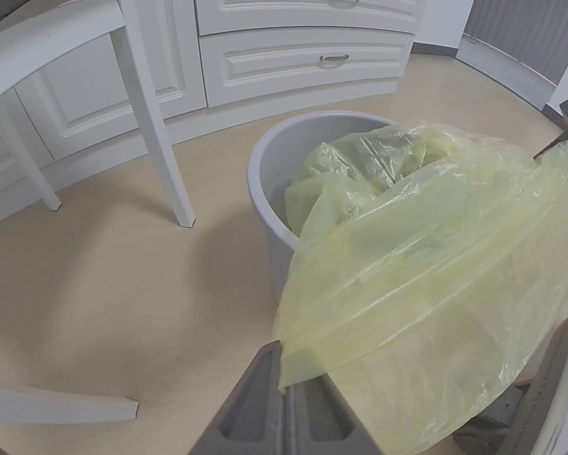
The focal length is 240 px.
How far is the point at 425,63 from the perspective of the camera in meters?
1.353

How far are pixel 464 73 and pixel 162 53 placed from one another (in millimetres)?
2075

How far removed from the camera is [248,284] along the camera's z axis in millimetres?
391

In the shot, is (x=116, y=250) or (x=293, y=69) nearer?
(x=116, y=250)

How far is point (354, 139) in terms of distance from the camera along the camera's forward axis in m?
0.220

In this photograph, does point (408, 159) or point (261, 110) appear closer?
point (408, 159)

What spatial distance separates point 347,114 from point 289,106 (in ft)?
1.627

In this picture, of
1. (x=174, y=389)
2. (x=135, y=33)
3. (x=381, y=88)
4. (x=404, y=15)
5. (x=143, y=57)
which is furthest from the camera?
(x=381, y=88)

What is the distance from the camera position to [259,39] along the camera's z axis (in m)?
0.495

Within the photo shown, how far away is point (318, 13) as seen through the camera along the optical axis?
1.636 ft

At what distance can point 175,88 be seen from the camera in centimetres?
48.7

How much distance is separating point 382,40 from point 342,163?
772 mm

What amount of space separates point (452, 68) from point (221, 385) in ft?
7.522

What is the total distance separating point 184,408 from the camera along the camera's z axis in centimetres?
27.4

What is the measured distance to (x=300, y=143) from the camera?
0.911 feet

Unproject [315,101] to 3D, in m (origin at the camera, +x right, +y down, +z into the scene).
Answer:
(0.102, -0.412, 0.744)

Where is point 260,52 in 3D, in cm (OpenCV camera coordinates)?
(-5.7, -43.5, 52.4)

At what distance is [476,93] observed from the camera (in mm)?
1134

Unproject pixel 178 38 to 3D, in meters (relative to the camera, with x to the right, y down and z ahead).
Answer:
(-0.221, -0.395, 0.404)

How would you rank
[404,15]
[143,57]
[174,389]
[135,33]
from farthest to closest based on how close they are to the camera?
[404,15], [174,389], [143,57], [135,33]

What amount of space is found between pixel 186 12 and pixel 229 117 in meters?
0.296

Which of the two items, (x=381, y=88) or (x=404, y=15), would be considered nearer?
(x=404, y=15)

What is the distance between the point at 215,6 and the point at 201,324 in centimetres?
60.9
